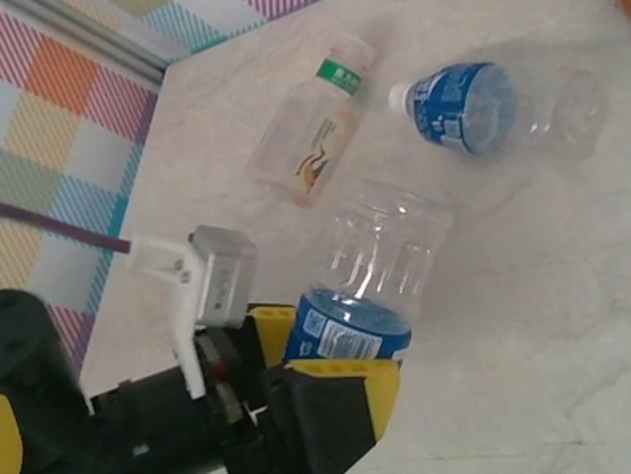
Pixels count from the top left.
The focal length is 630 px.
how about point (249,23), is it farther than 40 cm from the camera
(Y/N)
Y

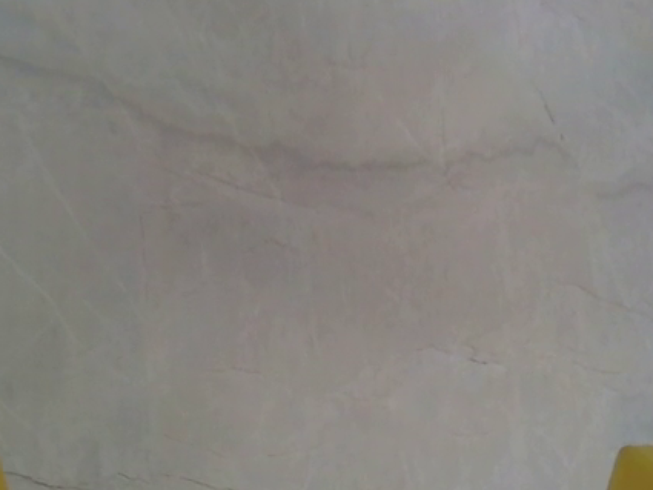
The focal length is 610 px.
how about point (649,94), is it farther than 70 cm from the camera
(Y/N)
N

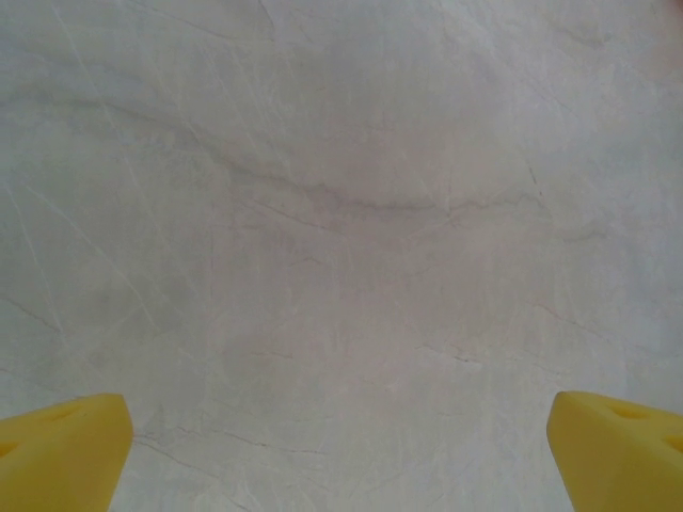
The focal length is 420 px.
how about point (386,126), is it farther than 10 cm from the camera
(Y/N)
Y

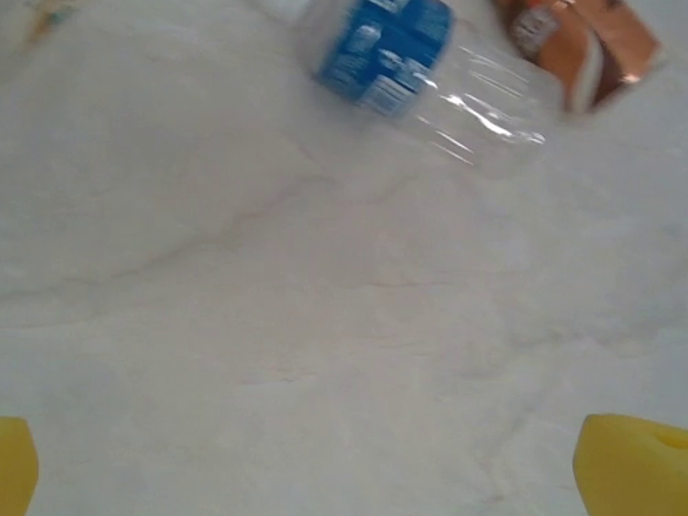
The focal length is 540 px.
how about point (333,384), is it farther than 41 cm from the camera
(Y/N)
N

